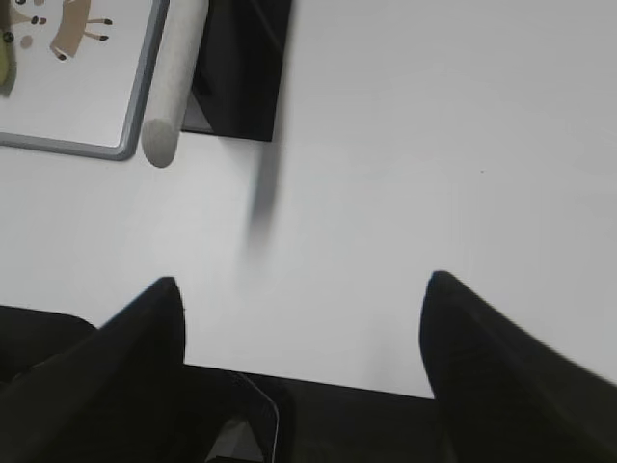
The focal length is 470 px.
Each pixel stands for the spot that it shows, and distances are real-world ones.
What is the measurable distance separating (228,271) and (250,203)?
0.06m

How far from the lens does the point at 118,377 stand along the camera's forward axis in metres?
0.08

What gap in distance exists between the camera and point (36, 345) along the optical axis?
361mm

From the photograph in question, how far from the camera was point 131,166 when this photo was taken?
0.40m

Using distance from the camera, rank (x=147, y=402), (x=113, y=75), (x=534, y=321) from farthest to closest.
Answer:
(x=113, y=75) → (x=534, y=321) → (x=147, y=402)

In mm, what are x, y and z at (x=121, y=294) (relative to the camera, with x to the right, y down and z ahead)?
(-148, 64, 374)

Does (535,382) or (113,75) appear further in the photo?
(113,75)

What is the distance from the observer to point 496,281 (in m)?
0.37

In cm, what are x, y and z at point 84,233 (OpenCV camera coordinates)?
(-18.2, 1.6, 38.4)

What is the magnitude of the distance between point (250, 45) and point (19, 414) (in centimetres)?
36.7

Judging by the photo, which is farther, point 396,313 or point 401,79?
point 401,79

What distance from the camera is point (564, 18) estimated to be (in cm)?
42.0

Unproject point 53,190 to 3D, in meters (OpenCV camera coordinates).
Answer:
(-0.211, -0.019, 0.391)

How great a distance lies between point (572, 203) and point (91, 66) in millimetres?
417

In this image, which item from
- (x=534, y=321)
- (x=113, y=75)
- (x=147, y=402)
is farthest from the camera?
(x=113, y=75)

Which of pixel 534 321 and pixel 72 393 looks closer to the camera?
pixel 72 393

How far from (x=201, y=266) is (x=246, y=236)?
4.3 cm

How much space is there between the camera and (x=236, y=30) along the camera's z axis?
1.155ft

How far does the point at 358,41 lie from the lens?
1.366ft

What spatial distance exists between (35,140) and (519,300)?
0.41 m

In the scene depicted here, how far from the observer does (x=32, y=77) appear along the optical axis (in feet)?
1.33

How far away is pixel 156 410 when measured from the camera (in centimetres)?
9.6

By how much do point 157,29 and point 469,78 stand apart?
0.27m
